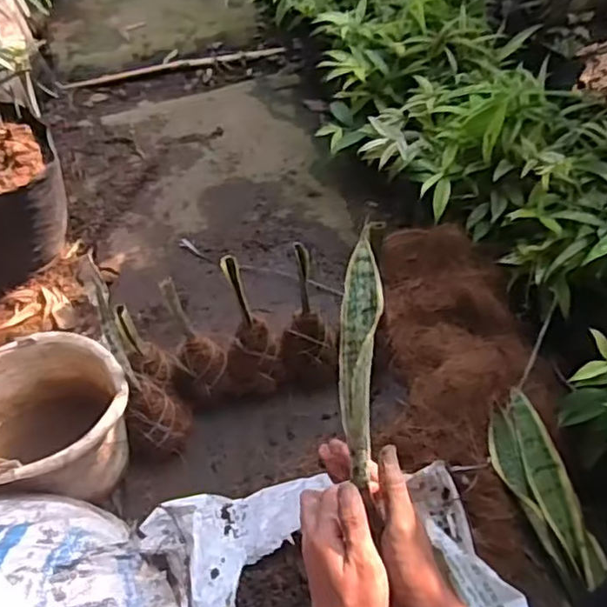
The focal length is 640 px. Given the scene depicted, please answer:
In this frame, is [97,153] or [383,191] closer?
[383,191]

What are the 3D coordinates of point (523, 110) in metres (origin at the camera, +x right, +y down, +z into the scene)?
(0.317, -0.276, 0.964)

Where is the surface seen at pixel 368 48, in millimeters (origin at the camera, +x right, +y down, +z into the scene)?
(115, -456, 1203)

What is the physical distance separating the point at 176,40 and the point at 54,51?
12.21 inches

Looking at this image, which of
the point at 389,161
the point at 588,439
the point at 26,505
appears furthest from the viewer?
the point at 389,161

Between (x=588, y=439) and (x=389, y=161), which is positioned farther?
(x=389, y=161)

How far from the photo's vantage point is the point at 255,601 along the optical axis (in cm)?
72.0

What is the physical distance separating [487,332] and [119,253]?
26.05 inches

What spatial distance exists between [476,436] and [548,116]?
487 millimetres

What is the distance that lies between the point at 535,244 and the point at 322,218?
0.426 meters

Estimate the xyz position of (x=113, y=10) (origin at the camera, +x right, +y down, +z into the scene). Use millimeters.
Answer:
(-513, -784, 1779)

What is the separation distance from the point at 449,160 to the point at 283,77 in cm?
73.1

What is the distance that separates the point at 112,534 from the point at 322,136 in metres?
0.875

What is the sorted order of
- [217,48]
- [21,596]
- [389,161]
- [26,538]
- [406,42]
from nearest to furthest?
1. [21,596]
2. [26,538]
3. [389,161]
4. [406,42]
5. [217,48]

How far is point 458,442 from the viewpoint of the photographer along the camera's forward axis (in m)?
0.791

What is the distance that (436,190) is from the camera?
0.987 metres

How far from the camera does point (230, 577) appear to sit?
73.8 centimetres

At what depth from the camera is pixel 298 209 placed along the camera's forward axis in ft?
4.062

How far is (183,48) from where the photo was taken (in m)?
1.650

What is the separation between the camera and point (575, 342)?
0.905 meters

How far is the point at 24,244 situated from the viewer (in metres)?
1.070

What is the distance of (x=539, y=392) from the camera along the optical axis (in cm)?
85.2

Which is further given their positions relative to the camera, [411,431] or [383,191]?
[383,191]
